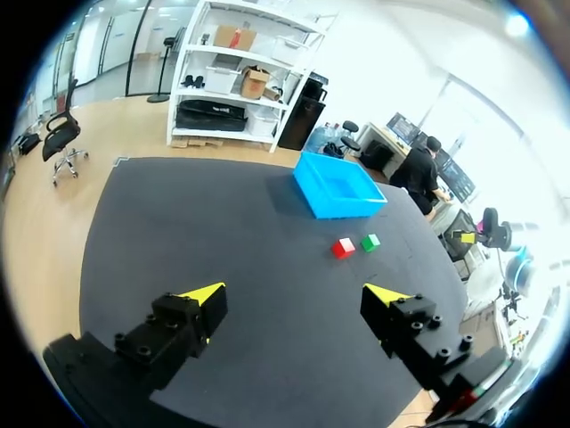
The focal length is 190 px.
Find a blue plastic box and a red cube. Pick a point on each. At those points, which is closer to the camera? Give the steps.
Blue plastic box: at (339, 191), depth ≈ 53.3 cm
Red cube: at (343, 247), depth ≈ 35.4 cm
Compare the depths: 35.4 < 53.3
Answer: red cube
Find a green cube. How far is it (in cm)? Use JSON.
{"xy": [370, 242], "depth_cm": 40.7}
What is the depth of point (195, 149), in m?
1.490
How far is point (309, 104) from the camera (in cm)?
173.3
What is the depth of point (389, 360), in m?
0.245
